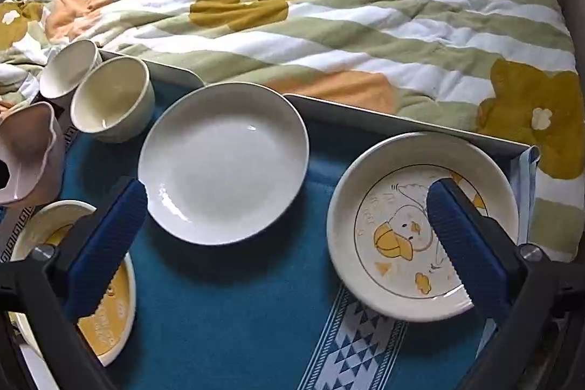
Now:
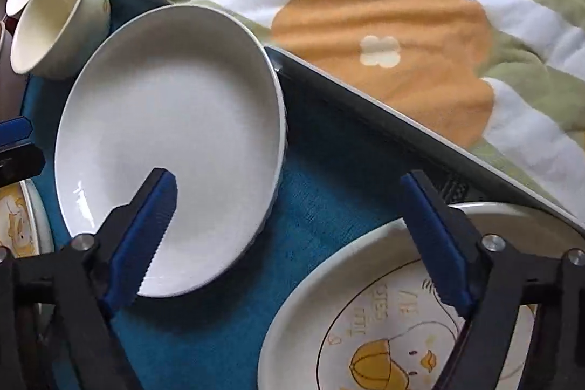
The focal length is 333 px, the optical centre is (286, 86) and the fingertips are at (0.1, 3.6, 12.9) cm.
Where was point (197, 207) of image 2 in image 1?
[255, 191]
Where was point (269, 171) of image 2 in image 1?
[299, 161]
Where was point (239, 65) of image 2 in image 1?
[265, 111]
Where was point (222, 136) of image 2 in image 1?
[263, 152]
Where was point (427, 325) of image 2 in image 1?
[404, 207]
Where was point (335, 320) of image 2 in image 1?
[356, 220]
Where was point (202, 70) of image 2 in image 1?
[240, 120]
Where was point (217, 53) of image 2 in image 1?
[250, 108]
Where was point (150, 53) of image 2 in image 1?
[200, 115]
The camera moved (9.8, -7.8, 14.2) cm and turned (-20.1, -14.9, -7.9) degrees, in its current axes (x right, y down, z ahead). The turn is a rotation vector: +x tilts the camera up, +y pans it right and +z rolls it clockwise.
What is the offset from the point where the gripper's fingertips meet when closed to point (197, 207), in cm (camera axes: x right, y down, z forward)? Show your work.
Same point in image 1: (255, 191)
Lens distortion: small
Without the rotation = (255, 191) rotated by (20.1, 14.9, 7.9) degrees = (337, 72)
Disparity in x = 337 - 197 = 140 px
Pixels from centre = 337 - 286 = 51 px
Depth = (focal length * move right - pixels from centre * move ahead) / disparity = (333 * 9.8 - 51 * 14.2) / 140 = (3263.4 - 724.2) / 140 = 2539.2 / 140 = 18.1 cm
Right of the camera ≈ -5.2 cm
Down from the camera ≈ 7.1 cm
Offset = (right, down, depth) - fingertips = (-5.2, 7.1, 18.1) - (0.1, 3.6, 12.9) = (-5.3, 3.5, 5.2) cm
Between the fingers? no
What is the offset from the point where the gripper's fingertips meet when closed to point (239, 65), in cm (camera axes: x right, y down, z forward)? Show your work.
Same point in image 1: (265, 111)
Lens distortion: small
Without the rotation = (265, 111) rotated by (20.1, 14.9, 7.9) degrees = (359, -6)
Disparity in x = 359 - 239 = 120 px
Pixels from centre = 359 - 286 = 73 px
Depth = (focal length * move right - pixels from centre * move ahead) / disparity = (333 * 9.8 - 73 * 14.2) / 120 = (3263.4 - 1036.6) / 120 = 2226.8 / 120 = 18.6 cm
Right of the camera = (x - centre x) * depth / focal length = (239 - 286) * 18.6 / 333 = -2.6 cm
Down from the camera = (y - centre y) * depth / focal length = (65 - 86) * 18.6 / 333 = -1.2 cm
Offset = (right, down, depth) - fingertips = (-2.6, -1.2, 18.6) - (0.1, 3.6, 12.9) = (-2.7, -4.8, 5.7) cm
Between the fingers? no
